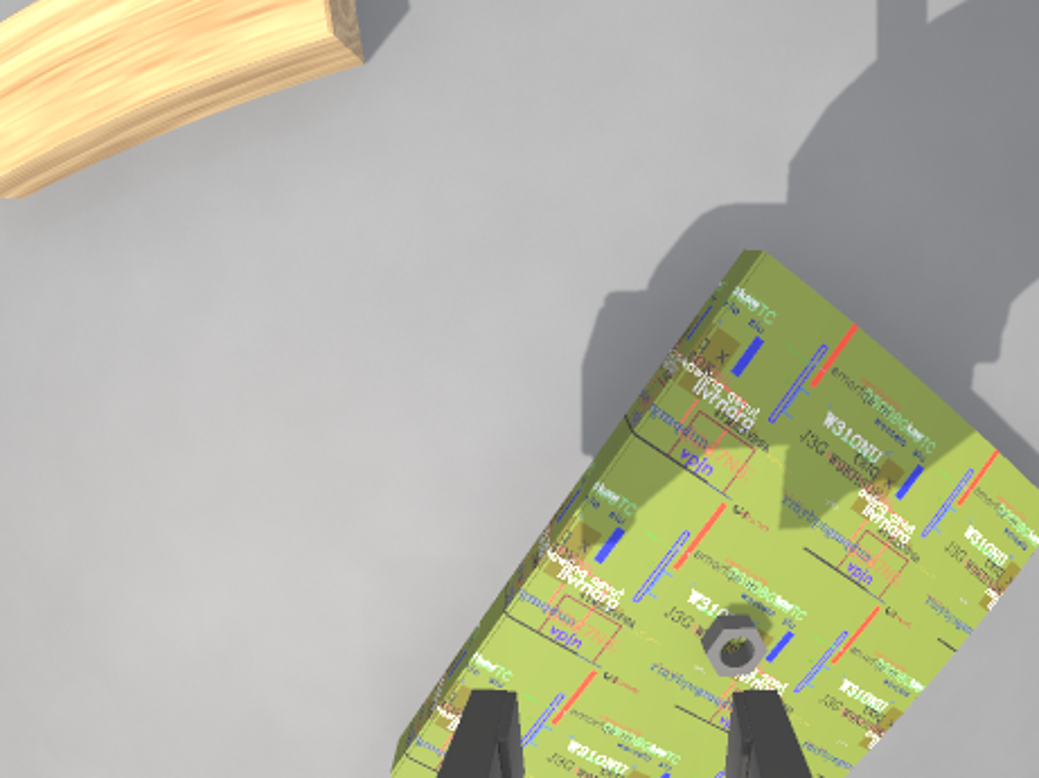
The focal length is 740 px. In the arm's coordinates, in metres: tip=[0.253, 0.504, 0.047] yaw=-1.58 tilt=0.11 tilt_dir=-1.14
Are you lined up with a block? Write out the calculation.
Block: pixel (149, 50)
Where the gripper would land: (601, 592)
Error right in the picture ≈ -0.113 m
Error up in the picture ≈ 0.152 m
Picture right, in the arm's axes = (cos(yaw), sin(yaw)) = (cos(-1.58), sin(-1.58)) = (-0.009, -1.000)
Picture up, in the arm's axes = (-sin(yaw), cos(yaw)) = (1.000, -0.009)
Move = error right · picture right + error up · picture up = -0.113 · (-0.009, -1.000) + 0.152 · (1.000, -0.009) = (0.153, 0.112) m
Target = tip + move = (0.253, 0.504) + (0.153, 0.112) = (0.406, 0.616) m
Length of the move = √(0.153² + 0.112²) = 0.190 m
Lined up (within 0.02 m)? 0.190 ≥ 0.02, so no
